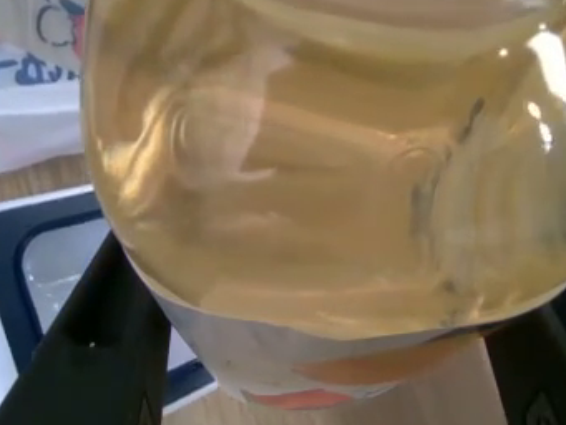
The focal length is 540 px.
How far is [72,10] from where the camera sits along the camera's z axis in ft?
1.006

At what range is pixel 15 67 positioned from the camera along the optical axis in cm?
26.4

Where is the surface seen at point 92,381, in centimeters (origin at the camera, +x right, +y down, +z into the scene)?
(-2.6, 2.3, 7.3)

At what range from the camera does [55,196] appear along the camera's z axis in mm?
204

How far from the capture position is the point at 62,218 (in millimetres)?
202

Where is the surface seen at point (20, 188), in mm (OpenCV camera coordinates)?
(-124, -12, 252)

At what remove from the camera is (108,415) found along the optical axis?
6.9cm

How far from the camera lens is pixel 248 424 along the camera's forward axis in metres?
0.305

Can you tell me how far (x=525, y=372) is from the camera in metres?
0.087

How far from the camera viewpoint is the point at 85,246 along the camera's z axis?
0.676 ft

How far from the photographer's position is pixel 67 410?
0.226 feet

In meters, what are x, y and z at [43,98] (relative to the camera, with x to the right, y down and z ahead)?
(-0.082, -0.039, 0.183)
